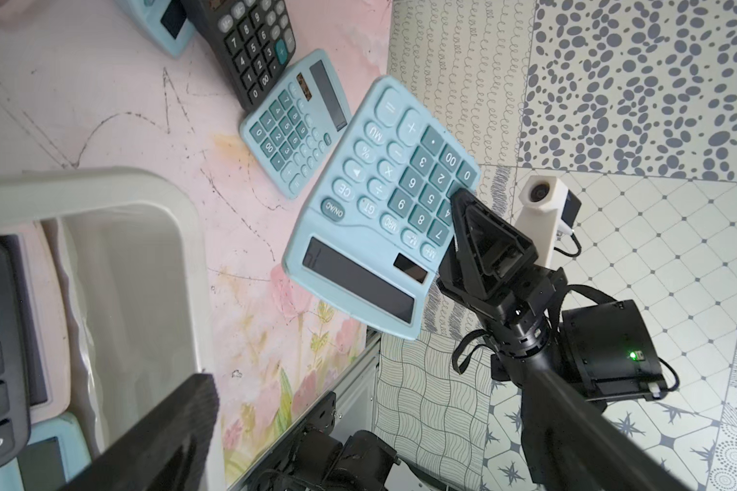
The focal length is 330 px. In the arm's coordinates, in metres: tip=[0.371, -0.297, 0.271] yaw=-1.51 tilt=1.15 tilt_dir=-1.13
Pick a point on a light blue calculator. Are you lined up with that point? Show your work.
Light blue calculator: pixel (380, 204)
Going straight down, the gripper lands at: (44, 281)
Error right in the image ≈ 0.130 m
Error up in the image ≈ 0.033 m
Image right, in the arm's axes = (cos(yaw), sin(yaw)) = (cos(-1.51), sin(-1.51)) = (0.061, -0.998)
Image up, in the arm's axes = (-sin(yaw), cos(yaw)) = (0.998, 0.061)
Move = error right · image right + error up · image up = 0.130 · (0.061, -0.998) + 0.033 · (0.998, 0.061) = (0.041, -0.128) m
Goal = tip + move = (0.371, -0.297) + (0.041, -0.128) = (0.412, -0.425) m
Length of the move = √(0.041² + (-0.128)²) = 0.134 m
Lined up (within 0.02 m)? 0.134 ≥ 0.02, so no
